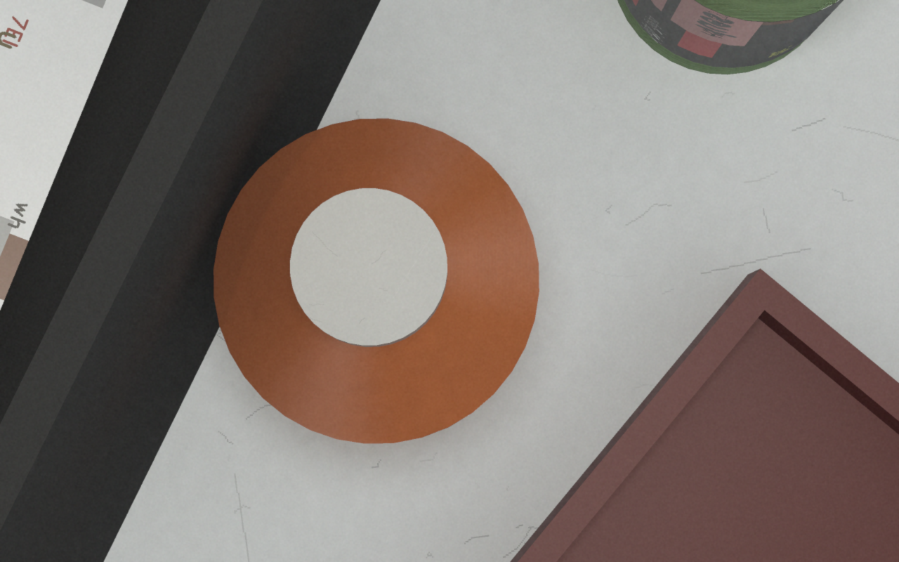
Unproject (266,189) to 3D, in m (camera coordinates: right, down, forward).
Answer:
(-0.038, -0.019, 0.591)

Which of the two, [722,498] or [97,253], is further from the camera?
[722,498]

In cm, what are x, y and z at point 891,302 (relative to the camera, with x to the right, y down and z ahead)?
(11.3, 0.5, 72.8)

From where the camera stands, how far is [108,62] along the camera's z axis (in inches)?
28.67

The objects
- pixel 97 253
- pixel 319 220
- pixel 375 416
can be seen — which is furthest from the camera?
pixel 375 416

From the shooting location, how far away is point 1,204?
62.8 centimetres

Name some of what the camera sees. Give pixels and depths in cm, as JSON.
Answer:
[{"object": "bottle", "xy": [376, 281], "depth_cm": 54.2}]

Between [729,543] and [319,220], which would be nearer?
[319,220]

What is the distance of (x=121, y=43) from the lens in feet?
2.390

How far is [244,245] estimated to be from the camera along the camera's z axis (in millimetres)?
588

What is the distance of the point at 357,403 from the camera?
1.914 ft

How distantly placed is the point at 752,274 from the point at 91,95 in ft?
0.570

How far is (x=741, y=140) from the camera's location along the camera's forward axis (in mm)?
730

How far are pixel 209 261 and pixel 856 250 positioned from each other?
0.607 feet

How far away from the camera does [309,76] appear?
65.1 cm

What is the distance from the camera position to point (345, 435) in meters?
0.596

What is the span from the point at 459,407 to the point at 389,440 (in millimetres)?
17

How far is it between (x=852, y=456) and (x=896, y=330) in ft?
0.112
